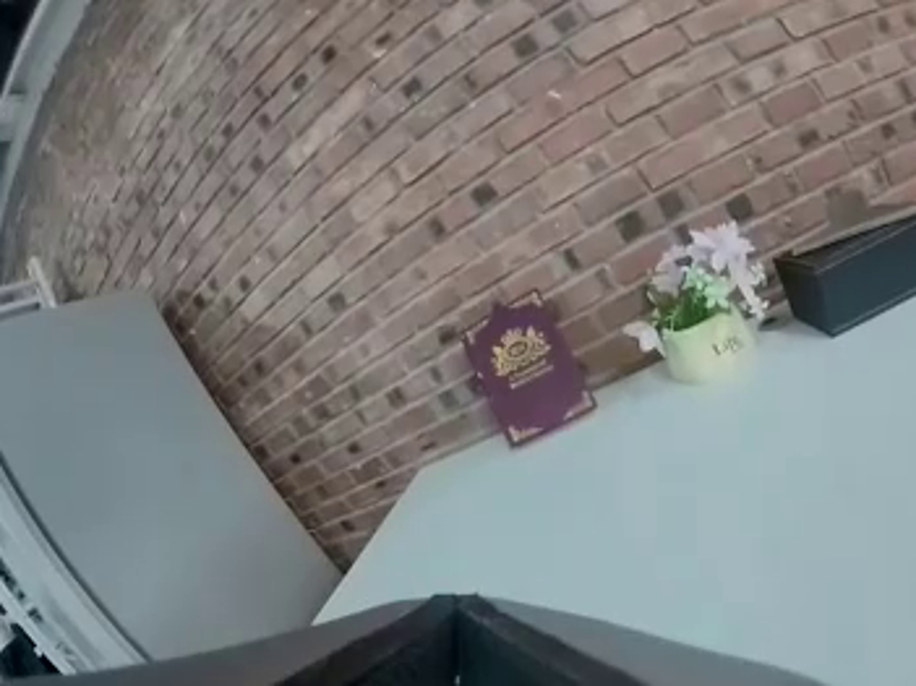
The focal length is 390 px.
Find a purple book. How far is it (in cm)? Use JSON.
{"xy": [531, 374], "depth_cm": 62.4}
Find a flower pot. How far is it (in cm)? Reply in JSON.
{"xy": [703, 353], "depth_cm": 46.8}
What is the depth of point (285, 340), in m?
0.85
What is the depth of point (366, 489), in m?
0.95
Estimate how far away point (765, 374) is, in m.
0.41
